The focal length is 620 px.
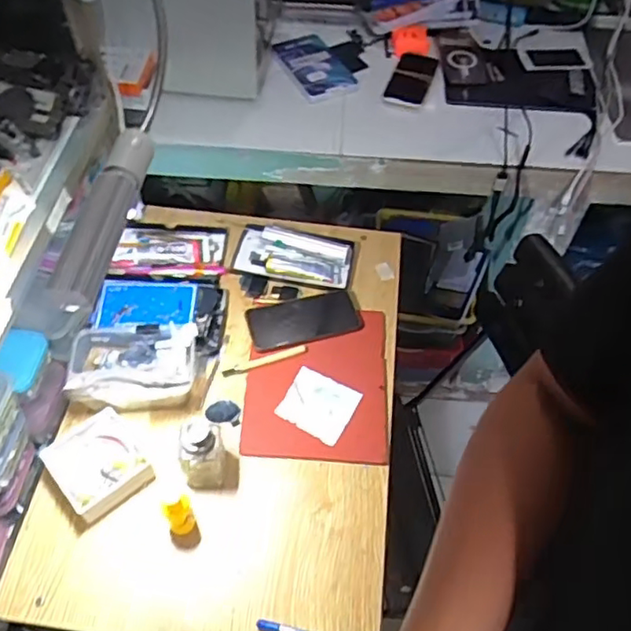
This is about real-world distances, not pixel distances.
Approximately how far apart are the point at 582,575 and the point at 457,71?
0.881m

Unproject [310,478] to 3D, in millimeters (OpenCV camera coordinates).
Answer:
(-6, 211, 802)

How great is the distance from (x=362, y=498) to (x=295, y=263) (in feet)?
1.239

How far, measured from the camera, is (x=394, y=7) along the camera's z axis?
1097 millimetres

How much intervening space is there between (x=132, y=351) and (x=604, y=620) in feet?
2.080

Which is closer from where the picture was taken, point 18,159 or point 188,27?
point 18,159

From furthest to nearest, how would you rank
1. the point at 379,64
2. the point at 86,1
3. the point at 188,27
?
the point at 379,64 > the point at 188,27 > the point at 86,1

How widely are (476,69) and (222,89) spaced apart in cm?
43.7

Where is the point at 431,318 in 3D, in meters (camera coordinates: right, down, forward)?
(0.249, 0.007, 1.335)

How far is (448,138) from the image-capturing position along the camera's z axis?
1.075 meters

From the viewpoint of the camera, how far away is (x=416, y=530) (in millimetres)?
1022

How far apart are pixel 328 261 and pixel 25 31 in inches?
21.66

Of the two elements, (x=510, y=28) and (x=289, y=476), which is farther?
(x=510, y=28)

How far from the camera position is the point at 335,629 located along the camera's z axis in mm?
703

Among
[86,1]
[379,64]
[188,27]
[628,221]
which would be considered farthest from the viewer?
[628,221]

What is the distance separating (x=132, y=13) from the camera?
2.948 feet

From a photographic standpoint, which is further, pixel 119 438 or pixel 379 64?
pixel 379 64

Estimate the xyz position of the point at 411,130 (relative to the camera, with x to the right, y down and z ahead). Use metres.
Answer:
(0.166, -0.319, 1.080)

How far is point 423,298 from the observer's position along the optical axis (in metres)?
1.320

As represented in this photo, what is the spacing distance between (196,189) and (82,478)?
70.9 cm

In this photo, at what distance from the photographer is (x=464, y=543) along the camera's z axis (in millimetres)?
384

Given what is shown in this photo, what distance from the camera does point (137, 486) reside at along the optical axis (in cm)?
78.2

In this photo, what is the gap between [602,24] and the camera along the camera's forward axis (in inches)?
43.53
